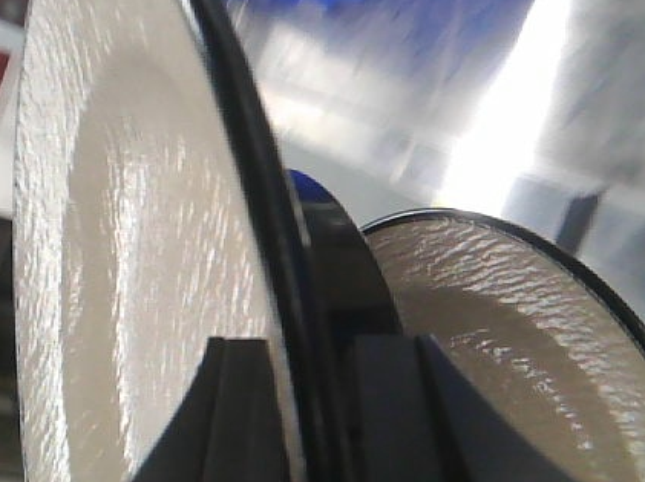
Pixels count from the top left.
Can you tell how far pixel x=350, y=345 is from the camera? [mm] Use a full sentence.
The distance from the camera to pixel x=350, y=345 is 104 mm.
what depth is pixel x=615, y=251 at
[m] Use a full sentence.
The distance between the lens and pixel x=615, y=251 is 0.358 m.
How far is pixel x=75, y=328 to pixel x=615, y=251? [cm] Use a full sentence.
distance from pixel x=75, y=328 to pixel x=615, y=251 is roughly 24.4 cm
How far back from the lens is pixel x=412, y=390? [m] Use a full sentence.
Pixel x=412, y=390 lies at roughly 0.096 m from the camera.
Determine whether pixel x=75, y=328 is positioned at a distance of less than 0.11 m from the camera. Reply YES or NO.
NO
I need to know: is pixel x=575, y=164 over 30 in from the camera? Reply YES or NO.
NO
